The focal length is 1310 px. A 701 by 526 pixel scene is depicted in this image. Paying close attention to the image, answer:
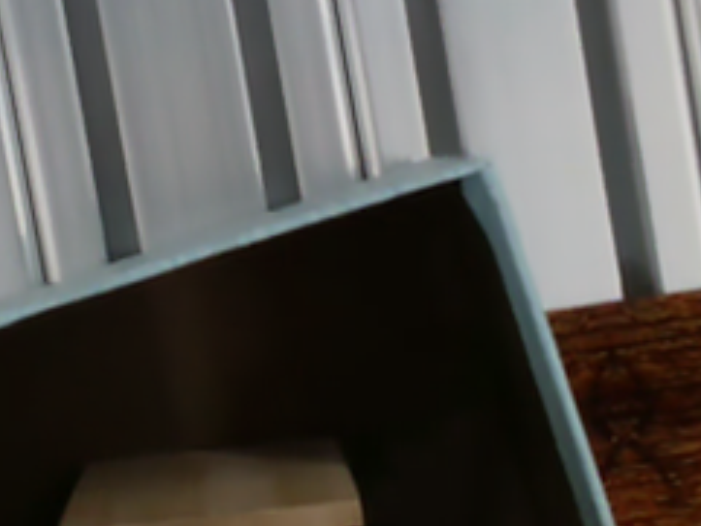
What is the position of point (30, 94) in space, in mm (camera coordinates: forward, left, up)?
(305, 76, 40)

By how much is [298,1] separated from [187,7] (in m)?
0.03

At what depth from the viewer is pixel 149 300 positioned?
0.31 metres

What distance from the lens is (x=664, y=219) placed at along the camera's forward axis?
1.055 ft

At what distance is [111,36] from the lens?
1.003 feet

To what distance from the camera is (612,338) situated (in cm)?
32.2

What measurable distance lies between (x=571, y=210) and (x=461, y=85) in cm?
4.0

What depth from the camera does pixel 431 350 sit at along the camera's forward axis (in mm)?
314

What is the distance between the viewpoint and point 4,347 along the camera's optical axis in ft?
0.99

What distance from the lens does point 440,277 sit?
12.27 inches

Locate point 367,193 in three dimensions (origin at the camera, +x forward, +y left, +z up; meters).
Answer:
(0.247, -0.003, 0.013)

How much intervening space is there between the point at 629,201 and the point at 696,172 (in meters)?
0.02

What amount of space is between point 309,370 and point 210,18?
87 millimetres

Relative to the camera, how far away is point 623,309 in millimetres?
322

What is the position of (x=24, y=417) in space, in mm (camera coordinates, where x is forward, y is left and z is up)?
(305, 76, -36)

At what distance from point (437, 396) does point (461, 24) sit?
3.48 inches

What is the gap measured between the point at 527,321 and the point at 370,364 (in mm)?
69

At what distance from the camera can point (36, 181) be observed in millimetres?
306
